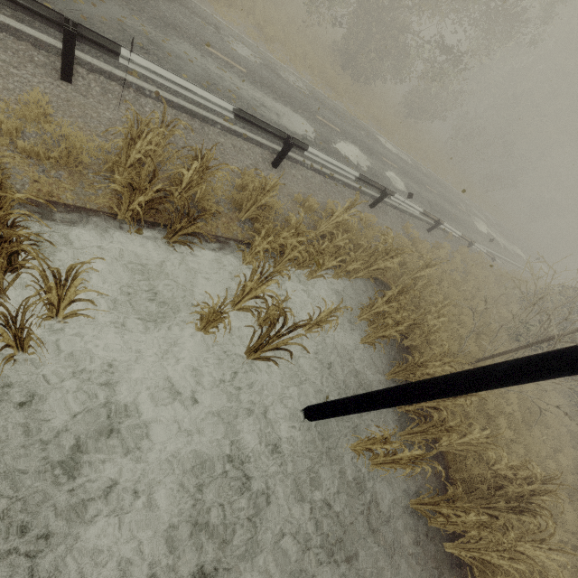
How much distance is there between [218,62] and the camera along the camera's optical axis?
9367mm

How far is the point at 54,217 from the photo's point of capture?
457cm

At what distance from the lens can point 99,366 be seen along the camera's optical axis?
407 cm

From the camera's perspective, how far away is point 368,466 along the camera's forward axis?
5.80m

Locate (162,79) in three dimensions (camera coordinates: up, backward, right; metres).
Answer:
(4.56, -6.27, -2.75)

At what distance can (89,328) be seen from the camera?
167 inches

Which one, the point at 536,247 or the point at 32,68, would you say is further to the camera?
the point at 536,247

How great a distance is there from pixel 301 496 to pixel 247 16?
20287mm

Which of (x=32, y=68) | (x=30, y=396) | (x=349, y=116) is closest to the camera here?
(x=30, y=396)

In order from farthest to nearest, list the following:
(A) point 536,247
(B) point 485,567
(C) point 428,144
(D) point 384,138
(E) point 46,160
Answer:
(A) point 536,247
(C) point 428,144
(D) point 384,138
(B) point 485,567
(E) point 46,160

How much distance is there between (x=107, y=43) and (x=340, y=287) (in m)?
7.35

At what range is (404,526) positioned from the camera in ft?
18.4

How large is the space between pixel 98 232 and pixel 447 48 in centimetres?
2149

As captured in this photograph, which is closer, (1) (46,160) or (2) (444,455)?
(1) (46,160)

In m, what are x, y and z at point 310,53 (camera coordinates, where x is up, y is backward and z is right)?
(14.54, -17.86, 1.31)

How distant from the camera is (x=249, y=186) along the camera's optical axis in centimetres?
708

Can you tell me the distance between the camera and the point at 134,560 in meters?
3.34

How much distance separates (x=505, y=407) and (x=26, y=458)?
43.0 ft

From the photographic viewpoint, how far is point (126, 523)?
3.46 metres

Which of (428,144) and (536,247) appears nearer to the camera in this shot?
(428,144)

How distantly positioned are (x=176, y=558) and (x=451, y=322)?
421 inches

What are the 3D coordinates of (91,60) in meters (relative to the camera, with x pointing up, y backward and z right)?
(4.83, -6.10, -4.17)

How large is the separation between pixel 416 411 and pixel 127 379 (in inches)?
240
